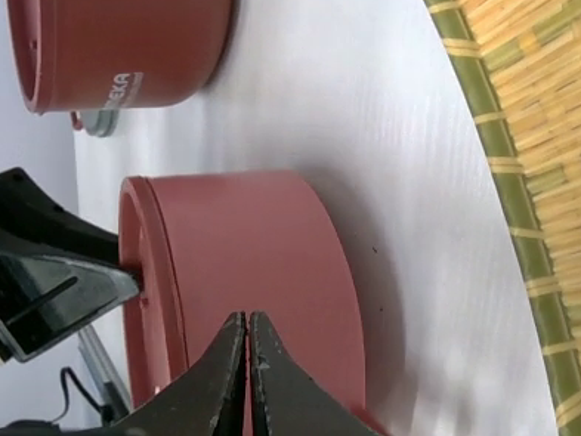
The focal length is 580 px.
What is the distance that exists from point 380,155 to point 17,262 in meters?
0.205

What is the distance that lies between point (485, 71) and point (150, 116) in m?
0.332

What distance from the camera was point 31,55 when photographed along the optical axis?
35.0cm

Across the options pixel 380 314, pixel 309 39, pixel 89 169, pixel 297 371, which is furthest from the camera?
pixel 89 169

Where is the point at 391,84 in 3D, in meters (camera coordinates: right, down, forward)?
(0.035, -0.047, 0.210)

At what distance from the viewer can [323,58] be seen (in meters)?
0.243

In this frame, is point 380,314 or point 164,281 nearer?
point 164,281

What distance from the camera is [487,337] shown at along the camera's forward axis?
18.1 cm

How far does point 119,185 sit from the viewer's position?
55.6 cm

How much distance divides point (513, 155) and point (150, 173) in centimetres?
35.2

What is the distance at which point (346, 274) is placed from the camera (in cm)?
21.1

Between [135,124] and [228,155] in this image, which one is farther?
[135,124]

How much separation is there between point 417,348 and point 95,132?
0.449 metres

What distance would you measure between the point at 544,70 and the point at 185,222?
122 millimetres

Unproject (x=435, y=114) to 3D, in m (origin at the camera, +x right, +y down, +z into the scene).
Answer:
(0.047, -0.033, 0.192)

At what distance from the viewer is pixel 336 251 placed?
21.3 centimetres

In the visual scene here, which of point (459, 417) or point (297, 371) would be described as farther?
point (459, 417)

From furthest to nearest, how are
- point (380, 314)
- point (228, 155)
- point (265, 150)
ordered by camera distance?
point (228, 155)
point (265, 150)
point (380, 314)

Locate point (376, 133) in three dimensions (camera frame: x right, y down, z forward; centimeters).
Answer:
(3.2, -3.1, 21.8)

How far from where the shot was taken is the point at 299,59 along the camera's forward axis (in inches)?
10.17

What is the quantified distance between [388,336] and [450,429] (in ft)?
0.133

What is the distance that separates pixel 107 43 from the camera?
0.893ft

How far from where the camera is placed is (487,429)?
183 mm
